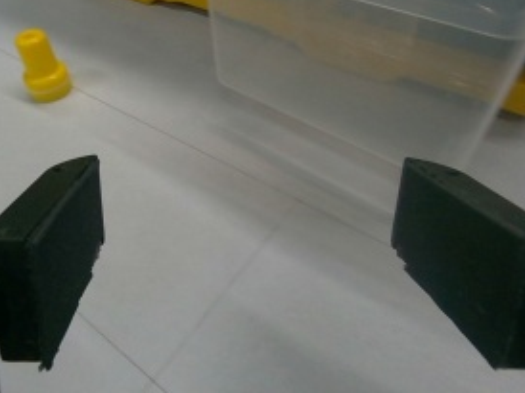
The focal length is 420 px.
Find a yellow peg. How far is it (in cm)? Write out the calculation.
Position in the image: (48, 83)
Endpoints: (30, 28), (54, 101)
Apparent size = √((54 - 30)² + (101 - 28)²) = 77 px
Actual size ≈ 4.2 cm
Distance = focal length · actual size / apparent size = 420 · 4.2 / 77 = 22.9 cm
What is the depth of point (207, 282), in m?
0.162
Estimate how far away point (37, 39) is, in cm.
22.7
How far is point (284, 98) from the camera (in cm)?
18.6
